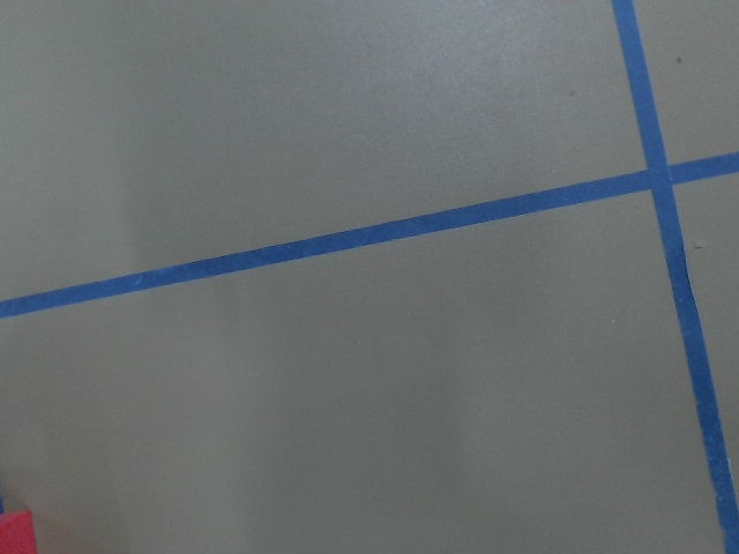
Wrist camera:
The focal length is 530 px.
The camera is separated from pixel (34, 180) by 31.3 cm.
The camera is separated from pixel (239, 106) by 29.9 cm.
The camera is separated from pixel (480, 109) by 28.3 cm.
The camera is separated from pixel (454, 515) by 27.8 cm.
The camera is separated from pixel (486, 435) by 27.8 cm.
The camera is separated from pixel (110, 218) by 30.7 cm.
